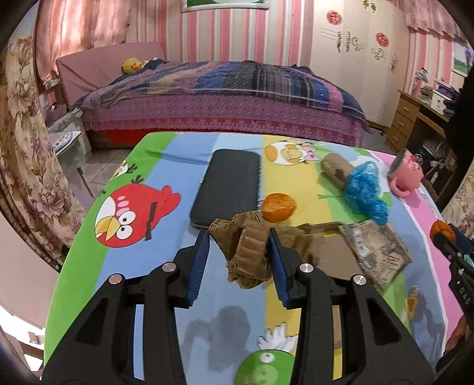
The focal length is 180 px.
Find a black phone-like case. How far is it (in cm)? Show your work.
Position in the image: (227, 191)
Edges: (200, 187), (258, 191)
Span in pixels = √((258 − 200)² + (191 − 187)²) = 58 px
Physical span ≈ 7.7 cm
Distance from the camera = focal length × physical span / span in pixels = 180 × 7.7 / 58 = 23.9 cm
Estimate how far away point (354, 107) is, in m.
0.82
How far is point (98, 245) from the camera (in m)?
0.18
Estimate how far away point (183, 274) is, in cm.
7.3
